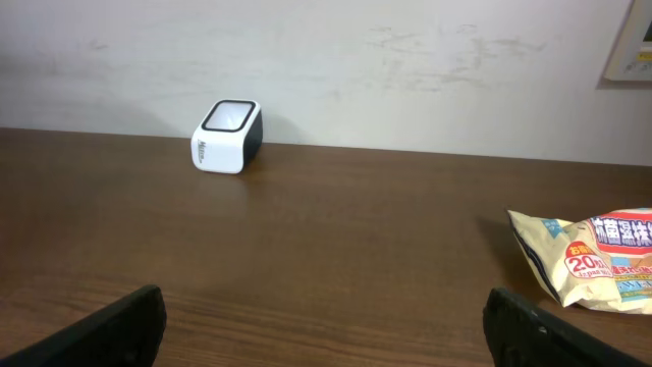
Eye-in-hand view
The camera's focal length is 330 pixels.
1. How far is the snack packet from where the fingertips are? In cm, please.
around 31.2 centimetres
